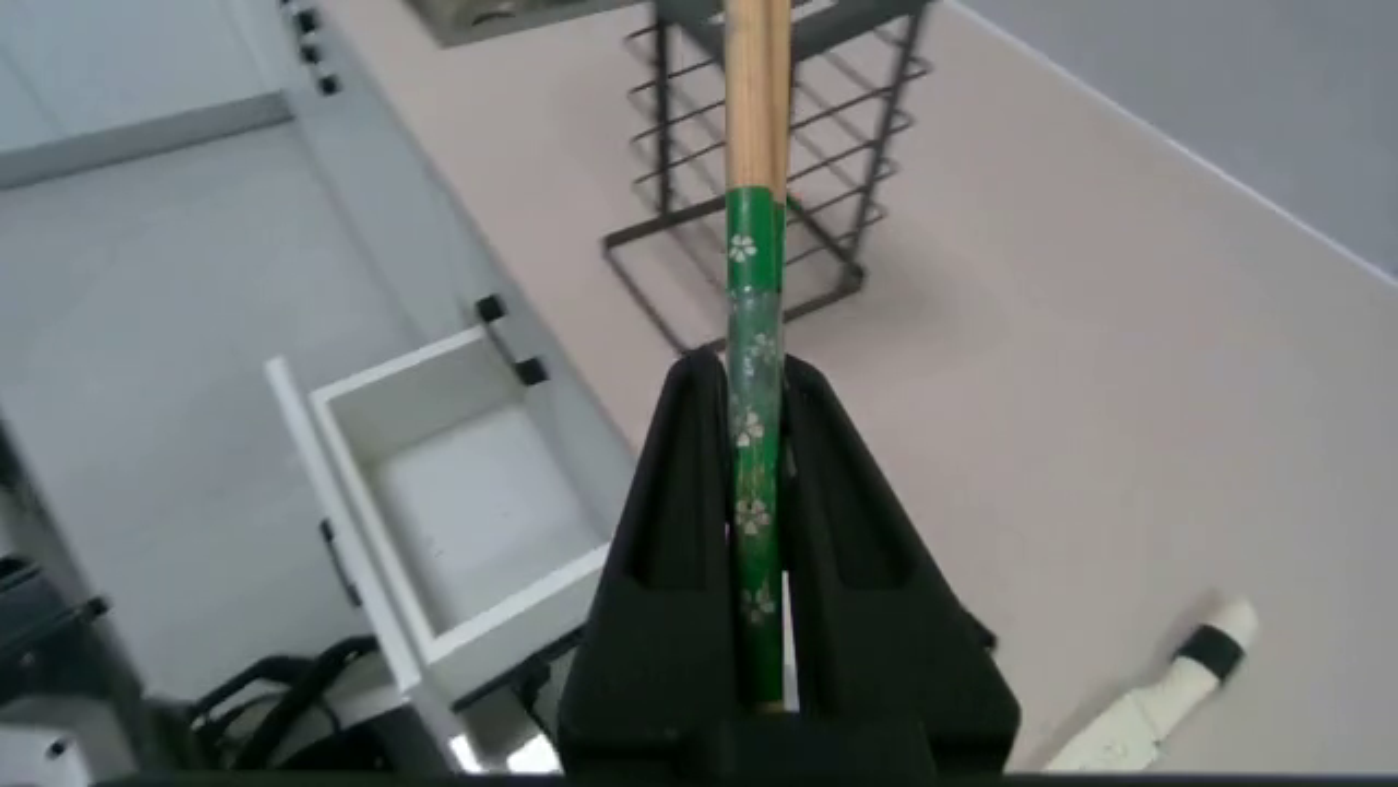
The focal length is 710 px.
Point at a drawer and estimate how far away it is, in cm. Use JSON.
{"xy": [464, 451], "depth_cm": 86.1}
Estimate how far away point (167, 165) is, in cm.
163.0
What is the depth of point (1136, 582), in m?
0.39
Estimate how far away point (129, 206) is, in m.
1.56
